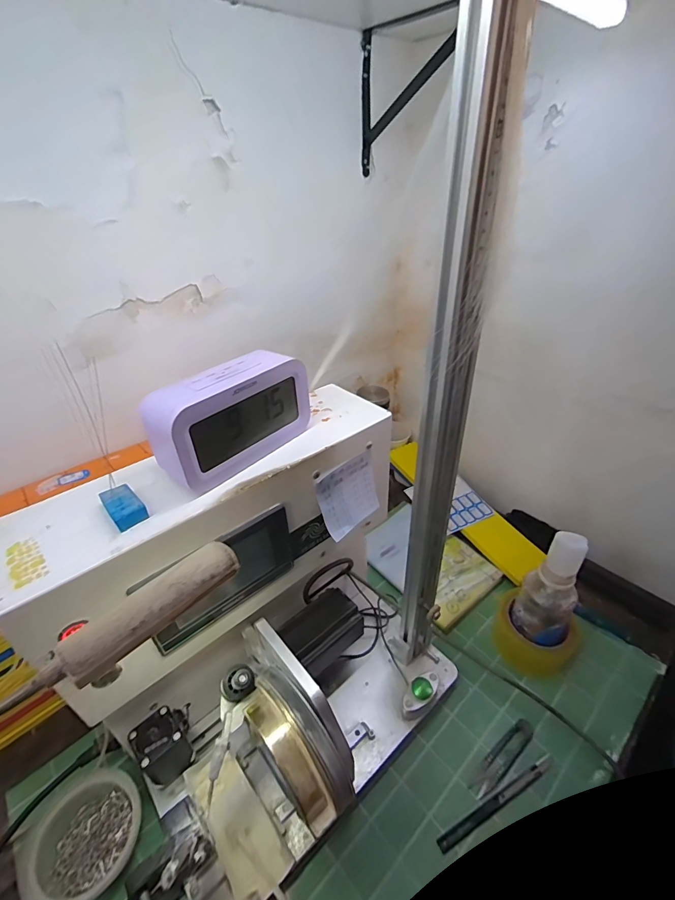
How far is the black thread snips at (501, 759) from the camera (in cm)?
46.0
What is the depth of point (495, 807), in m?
0.42
